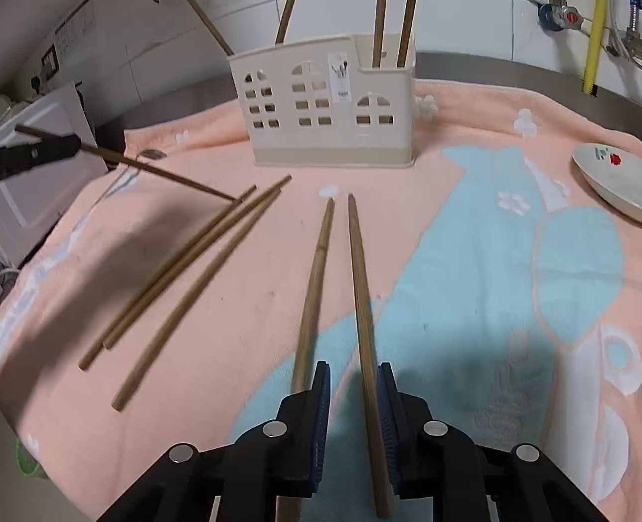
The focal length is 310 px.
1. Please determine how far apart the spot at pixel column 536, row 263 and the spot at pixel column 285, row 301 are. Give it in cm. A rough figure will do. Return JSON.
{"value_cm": 18}
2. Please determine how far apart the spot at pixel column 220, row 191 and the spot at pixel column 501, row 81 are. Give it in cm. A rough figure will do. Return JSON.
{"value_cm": 39}
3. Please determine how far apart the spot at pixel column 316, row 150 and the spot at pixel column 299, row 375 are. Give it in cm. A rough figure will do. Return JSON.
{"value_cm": 25}
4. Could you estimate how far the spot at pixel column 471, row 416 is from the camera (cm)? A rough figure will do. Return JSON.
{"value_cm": 12}
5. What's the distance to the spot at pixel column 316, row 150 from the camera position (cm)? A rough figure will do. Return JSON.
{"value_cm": 32}
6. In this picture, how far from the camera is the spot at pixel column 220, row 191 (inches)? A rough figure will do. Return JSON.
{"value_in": 13}
